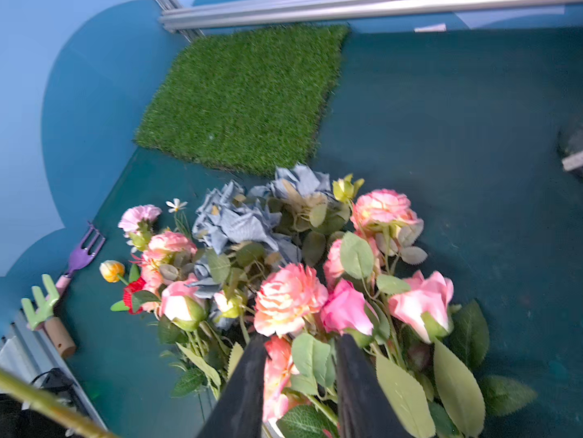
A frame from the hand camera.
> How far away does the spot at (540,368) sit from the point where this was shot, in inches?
10.1 inches.
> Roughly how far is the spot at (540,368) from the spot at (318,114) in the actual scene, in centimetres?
40.4 centimetres.
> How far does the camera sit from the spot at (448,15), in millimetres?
404 millimetres.
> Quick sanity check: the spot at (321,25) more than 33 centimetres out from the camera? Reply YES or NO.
YES.
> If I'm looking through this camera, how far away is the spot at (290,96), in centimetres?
50.2 centimetres.
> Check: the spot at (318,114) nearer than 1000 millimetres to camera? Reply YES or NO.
YES.
